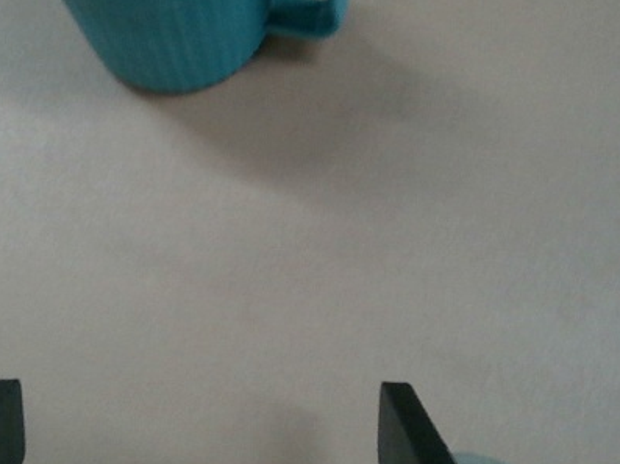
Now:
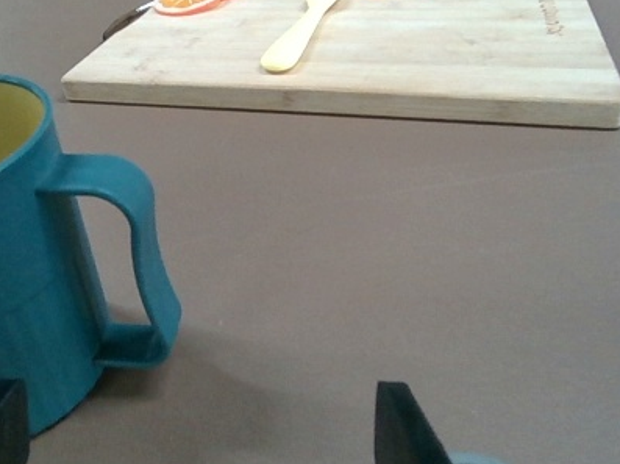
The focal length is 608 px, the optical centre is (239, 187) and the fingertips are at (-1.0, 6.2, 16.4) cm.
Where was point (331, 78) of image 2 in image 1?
out of view
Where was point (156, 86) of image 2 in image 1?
out of view
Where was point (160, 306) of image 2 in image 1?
out of view
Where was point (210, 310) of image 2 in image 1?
out of view
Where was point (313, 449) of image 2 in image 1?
[449, 124]
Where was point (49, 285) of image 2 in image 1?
out of view
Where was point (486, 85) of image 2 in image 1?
out of view
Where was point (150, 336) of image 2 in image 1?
[318, 10]
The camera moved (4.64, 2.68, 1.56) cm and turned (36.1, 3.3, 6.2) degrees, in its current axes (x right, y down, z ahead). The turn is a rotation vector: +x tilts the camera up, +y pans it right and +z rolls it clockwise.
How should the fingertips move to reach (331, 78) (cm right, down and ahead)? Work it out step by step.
In image 1: out of view, so can't triangulate
Depth by eye ≈ 35.2 cm
Right of the camera = (x - centre x) * depth / focal length = (331 - 239) * 35.2 / 608 = 5.3 cm
Down from the camera = (y - centre y) * depth / focal length = (78 - 187) * 35.2 / 608 = -6.3 cm
From the fingertips = (right, down, depth) - fingertips = (5.3, -6.3, 35.2) - (-1.0, 6.2, 16.4) = (6.3, -12.5, 18.8) cm
Between the fingers? no
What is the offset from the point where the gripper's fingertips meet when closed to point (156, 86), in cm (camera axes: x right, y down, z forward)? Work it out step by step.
In image 1: out of view, so can't triangulate
Depth by eye ≈ 37.8 cm
Right of the camera = (x - centre x) * depth / focal length = (156 - 239) * 37.8 / 608 = -5.2 cm
Down from the camera = (y - centre y) * depth / focal length = (86 - 187) * 37.8 / 608 = -6.3 cm
From the fingertips = (right, down, depth) - fingertips = (-5.2, -6.3, 37.8) - (-1.0, 6.2, 16.4) = (-4.2, -12.5, 21.4) cm
Between the fingers? no
